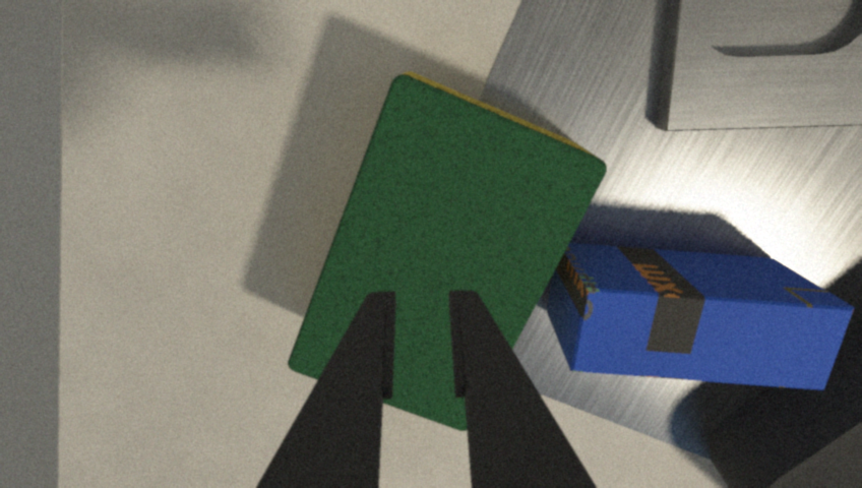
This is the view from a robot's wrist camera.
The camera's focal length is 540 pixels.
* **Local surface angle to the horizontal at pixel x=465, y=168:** 0 degrees
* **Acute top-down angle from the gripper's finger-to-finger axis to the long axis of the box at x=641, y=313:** 5 degrees
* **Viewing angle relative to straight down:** 19 degrees
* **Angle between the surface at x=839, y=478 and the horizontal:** 0 degrees
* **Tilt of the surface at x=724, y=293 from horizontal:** 89 degrees
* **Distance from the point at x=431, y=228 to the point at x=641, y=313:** 0.070 metres
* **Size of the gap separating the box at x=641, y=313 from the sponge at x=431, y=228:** 0.008 metres
